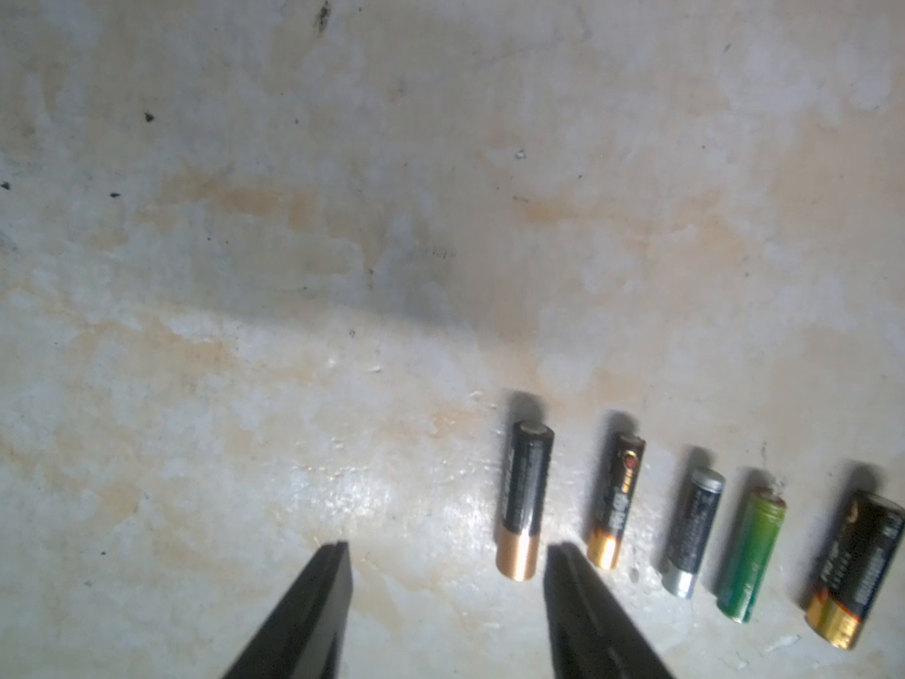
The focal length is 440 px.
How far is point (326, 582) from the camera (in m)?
0.08
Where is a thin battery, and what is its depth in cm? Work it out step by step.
Location: (687, 541)
Edges: (672, 593), (709, 469)
Size in the image = sqrt((709 - 672)^2 + (593 - 469)^2) = 129 px
True size ≈ 4.3 cm
Depth = focal length * true size / size in the image = 440 * 4.3 / 129 = 14.7 cm
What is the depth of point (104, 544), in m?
0.16
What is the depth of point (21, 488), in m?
0.16
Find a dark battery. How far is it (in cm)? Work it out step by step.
Location: (860, 552)
Edges: (824, 637), (884, 499)
Size in the image = sqrt((884 - 824)^2 + (637 - 499)^2) = 150 px
True size ≈ 4.9 cm
Depth = focal length * true size / size in the image = 440 * 4.9 / 150 = 14.4 cm
